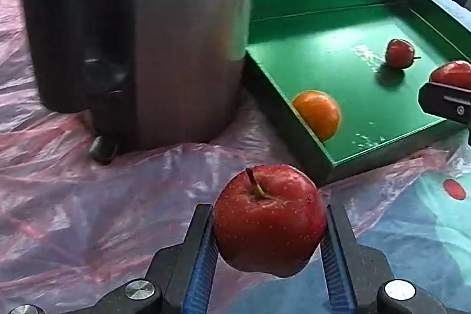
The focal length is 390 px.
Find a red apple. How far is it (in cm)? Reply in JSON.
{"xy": [269, 213], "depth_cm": 10.1}
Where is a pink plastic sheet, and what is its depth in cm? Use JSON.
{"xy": [4, 218], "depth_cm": 21.2}
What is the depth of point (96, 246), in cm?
21.9
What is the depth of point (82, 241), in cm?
21.8
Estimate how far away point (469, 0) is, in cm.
175.8
